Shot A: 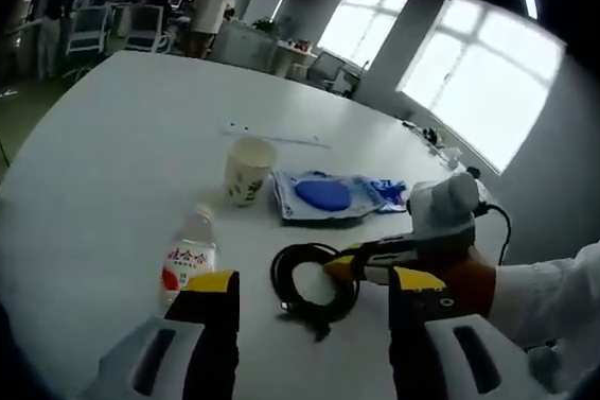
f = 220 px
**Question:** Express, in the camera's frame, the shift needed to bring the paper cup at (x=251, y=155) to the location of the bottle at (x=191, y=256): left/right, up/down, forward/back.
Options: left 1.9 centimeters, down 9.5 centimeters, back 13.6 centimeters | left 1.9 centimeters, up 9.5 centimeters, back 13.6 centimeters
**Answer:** left 1.9 centimeters, down 9.5 centimeters, back 13.6 centimeters

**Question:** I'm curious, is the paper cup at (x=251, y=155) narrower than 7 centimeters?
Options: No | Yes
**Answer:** Yes

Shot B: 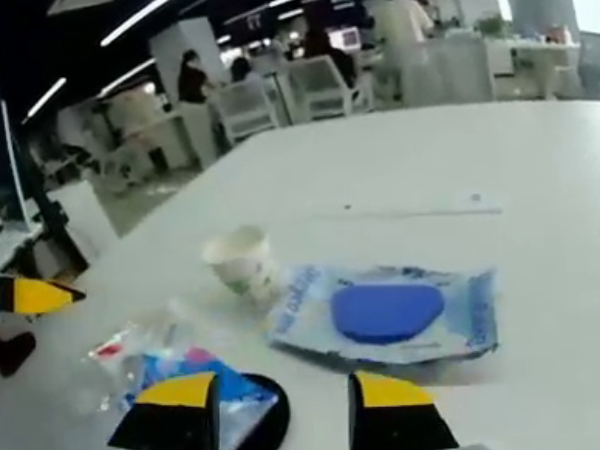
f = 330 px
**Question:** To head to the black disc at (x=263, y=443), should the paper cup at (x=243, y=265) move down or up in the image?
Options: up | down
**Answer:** down

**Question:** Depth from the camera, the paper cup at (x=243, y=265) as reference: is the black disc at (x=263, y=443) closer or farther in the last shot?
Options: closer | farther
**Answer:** closer

